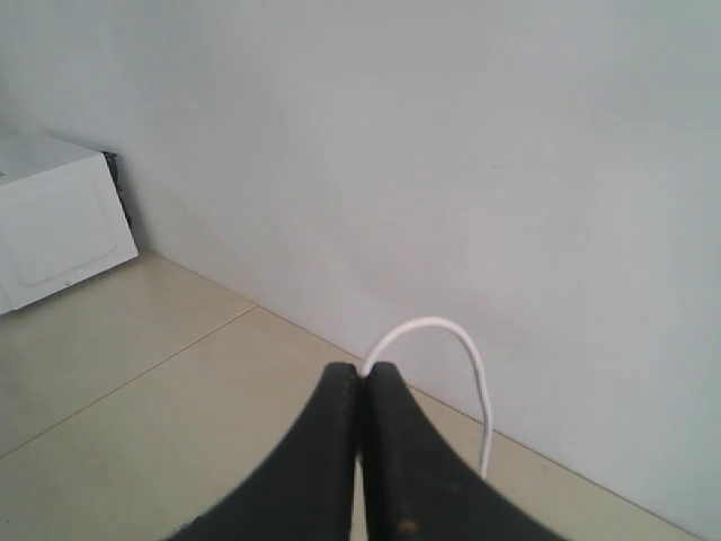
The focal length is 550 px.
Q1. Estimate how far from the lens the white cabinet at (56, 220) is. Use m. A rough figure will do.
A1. The distance between the camera and the white cabinet at (56, 220) comes out to 1.13m.

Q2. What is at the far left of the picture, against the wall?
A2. It is a white, box-shaped object that looks like an appliance or a cabinet.

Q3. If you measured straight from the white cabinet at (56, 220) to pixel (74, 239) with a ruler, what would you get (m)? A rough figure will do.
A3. The real-world distance between the white cabinet at (56, 220) and pixel (74, 239) is approximately 0.05m.

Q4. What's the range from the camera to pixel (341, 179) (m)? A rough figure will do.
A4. In this image, the depth of pixel (341, 179) is roughly 0.71m.

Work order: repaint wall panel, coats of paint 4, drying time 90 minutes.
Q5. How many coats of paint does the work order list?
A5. The work order lists 4 coats of paint.

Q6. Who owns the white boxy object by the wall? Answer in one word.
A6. Unknown

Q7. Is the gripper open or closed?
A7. The gripper looks closed, with its two dark fingers meeting in the middle.

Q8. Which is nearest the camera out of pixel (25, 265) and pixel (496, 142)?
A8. Measured from the camera, the closer of pixel (25, 265) and pixel (496, 142) is pixel (496, 142).

